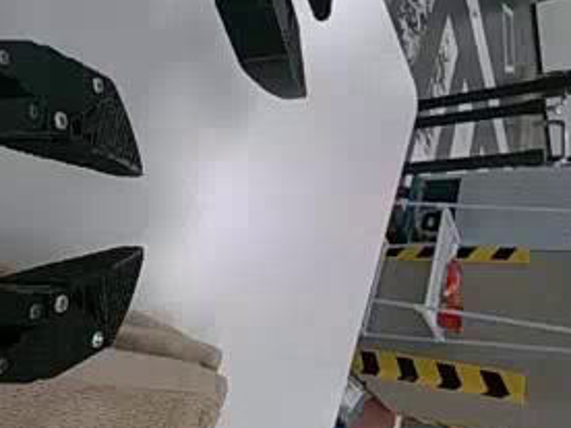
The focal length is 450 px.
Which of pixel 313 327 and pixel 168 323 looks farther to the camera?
pixel 313 327

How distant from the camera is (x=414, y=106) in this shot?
0.724m

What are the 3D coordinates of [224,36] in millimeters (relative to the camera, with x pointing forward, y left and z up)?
(357, 48, 142)

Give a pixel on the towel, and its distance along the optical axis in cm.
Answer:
(89, 406), 24.2 cm

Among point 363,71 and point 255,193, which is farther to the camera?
point 363,71

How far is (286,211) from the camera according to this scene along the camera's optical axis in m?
0.421

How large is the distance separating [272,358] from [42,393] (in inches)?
8.13

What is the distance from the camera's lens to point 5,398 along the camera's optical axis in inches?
8.20

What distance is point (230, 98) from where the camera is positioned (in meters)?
0.363

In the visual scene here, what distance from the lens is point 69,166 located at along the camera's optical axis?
0.252 meters

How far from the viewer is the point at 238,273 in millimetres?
364

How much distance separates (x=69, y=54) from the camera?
25.1cm

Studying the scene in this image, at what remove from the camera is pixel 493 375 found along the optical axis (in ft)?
6.116

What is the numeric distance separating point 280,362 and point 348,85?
0.324 metres

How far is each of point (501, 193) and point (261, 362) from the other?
2.363 metres

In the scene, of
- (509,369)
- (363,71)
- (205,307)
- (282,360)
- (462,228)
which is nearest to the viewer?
(205,307)

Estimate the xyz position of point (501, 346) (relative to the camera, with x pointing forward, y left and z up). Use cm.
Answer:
(181.9, -88.8, -54.4)

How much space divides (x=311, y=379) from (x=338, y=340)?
62 millimetres
